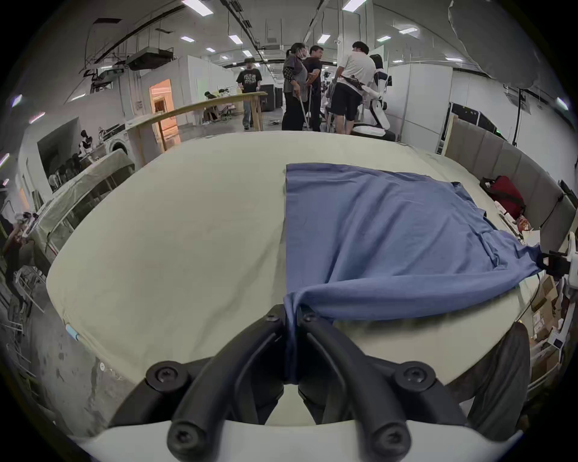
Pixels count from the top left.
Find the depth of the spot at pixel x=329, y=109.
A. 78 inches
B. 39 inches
A

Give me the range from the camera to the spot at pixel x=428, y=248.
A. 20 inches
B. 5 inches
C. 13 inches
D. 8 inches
D

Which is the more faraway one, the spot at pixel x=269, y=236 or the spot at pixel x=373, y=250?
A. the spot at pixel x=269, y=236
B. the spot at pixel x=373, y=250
A

